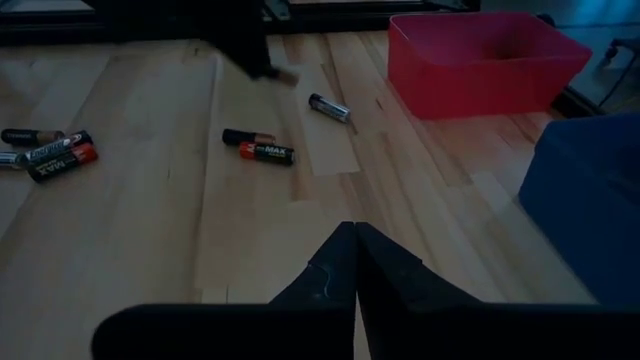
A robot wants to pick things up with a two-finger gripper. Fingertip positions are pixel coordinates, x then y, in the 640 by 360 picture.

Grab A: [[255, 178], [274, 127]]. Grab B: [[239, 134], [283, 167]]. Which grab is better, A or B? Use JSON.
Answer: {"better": "A", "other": "slips"}

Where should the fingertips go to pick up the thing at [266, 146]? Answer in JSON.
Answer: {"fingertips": [[213, 143], [305, 157]]}

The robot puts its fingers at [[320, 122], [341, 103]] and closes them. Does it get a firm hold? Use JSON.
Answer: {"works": true}

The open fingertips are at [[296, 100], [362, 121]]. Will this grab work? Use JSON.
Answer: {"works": true}

